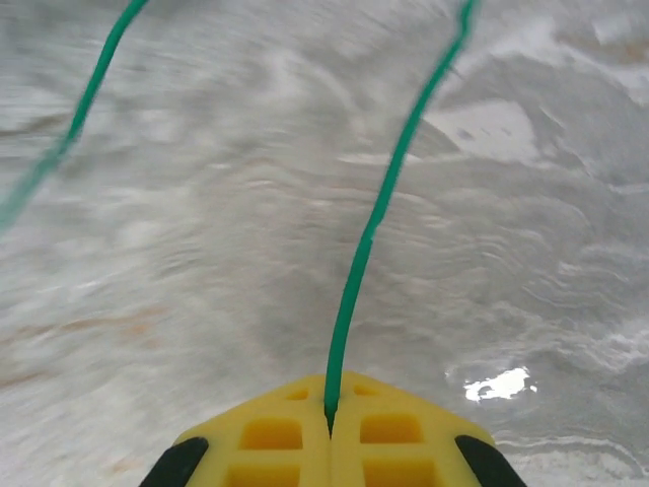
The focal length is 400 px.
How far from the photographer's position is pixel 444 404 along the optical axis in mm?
128

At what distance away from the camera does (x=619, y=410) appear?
12.4 centimetres

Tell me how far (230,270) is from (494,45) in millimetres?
114

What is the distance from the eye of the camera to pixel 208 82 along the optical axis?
0.441ft

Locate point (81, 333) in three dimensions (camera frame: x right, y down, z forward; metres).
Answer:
(-0.085, 0.031, 0.137)

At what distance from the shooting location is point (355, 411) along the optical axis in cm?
7.2

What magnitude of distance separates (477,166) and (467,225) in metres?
0.019

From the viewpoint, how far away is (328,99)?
131 mm

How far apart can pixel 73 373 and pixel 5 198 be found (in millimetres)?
67

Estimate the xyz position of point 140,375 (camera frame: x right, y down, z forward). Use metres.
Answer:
(-0.064, 0.046, 0.136)

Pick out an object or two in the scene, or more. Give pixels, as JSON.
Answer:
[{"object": "green cable", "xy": [382, 208]}]

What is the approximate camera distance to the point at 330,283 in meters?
0.131

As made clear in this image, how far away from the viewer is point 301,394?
0.267ft

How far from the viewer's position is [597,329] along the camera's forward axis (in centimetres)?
12.4

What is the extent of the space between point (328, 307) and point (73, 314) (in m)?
0.090
